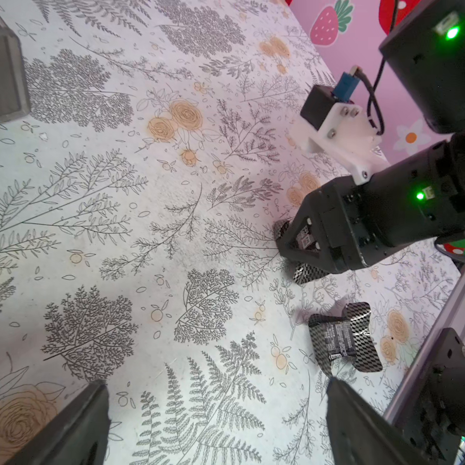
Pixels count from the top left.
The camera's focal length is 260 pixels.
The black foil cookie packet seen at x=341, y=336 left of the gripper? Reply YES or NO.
NO
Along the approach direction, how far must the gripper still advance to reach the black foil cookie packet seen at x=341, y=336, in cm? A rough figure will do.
13 centimeters
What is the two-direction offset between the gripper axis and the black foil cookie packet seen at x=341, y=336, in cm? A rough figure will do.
right by 12 centimeters, down by 11 centimeters
